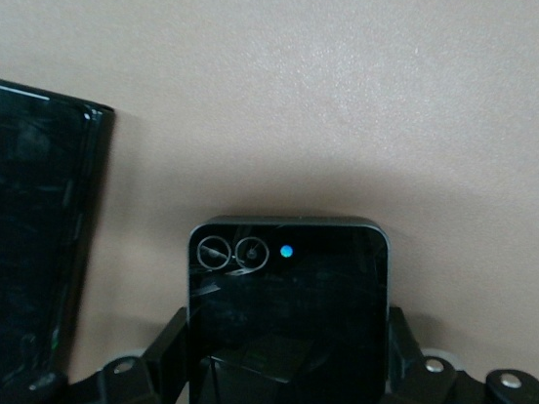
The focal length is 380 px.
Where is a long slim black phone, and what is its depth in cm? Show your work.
Pixel: (42, 253)
Edge pixels: (56, 94), (56, 380)
Apparent size = 380 - 94 = 286 px
Real size: about 9.6 cm
Depth = focal length * real size / apparent size = 380 * 9.6 / 286 = 12.8 cm
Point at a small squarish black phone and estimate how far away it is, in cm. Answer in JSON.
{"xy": [288, 315], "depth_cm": 13.4}
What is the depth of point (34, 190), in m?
0.139
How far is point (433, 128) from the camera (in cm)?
14.3
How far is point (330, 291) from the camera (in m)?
0.134
